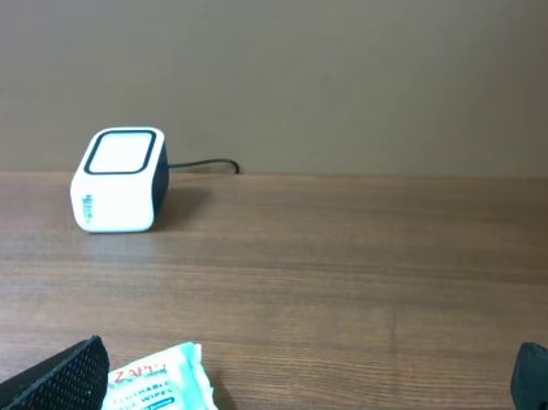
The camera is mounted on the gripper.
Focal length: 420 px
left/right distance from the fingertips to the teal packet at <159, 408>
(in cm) left by 8.9
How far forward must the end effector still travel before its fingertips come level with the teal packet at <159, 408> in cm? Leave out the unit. 10.3
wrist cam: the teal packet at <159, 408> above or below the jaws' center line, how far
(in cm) down by 13.9
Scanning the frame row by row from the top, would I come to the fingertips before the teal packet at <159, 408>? yes
